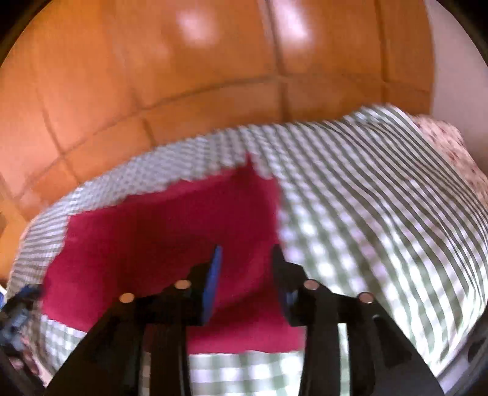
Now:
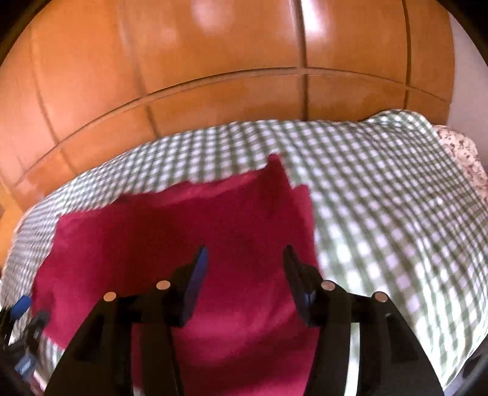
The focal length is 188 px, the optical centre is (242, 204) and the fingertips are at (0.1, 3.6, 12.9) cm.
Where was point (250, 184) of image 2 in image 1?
[231, 179]
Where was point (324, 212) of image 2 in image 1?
[292, 198]
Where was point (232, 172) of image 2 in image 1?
[218, 171]
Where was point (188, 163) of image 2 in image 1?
[182, 167]
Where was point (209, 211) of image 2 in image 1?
[198, 201]
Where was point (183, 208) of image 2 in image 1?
[178, 201]
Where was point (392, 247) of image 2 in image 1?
[359, 223]
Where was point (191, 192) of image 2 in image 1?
[186, 189]
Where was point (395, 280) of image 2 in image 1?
[361, 251]
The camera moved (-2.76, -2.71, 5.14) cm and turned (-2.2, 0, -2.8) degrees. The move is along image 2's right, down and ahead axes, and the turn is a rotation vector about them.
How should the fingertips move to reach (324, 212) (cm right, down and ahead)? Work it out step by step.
In image 1: (292, 198)
Lens distortion: too large to triangulate
Estimated depth ≈ 23.2 cm
Right of the camera ≈ 10.9 cm
Down from the camera ≈ 1.1 cm
From the fingertips = (right, down, depth) - fingertips = (10.9, 1.1, 23.2) - (0.1, 3.6, 12.9) = (10.8, -2.5, 10.3) cm
Between the fingers? no
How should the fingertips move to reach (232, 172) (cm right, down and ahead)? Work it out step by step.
In image 1: (218, 171)
Lens distortion: too large to triangulate
Estimated depth ≈ 31.3 cm
Right of the camera = (x - centre x) × depth / focal length = (232 - 242) × 31.3 / 188 = -1.7 cm
Down from the camera = (y - centre y) × depth / focal length = (172 - 204) × 31.3 / 188 = -5.3 cm
From the fingertips = (right, down, depth) - fingertips = (-1.7, -5.3, 31.3) - (0.1, 3.6, 12.9) = (-1.8, -8.9, 18.4) cm
Between the fingers? no
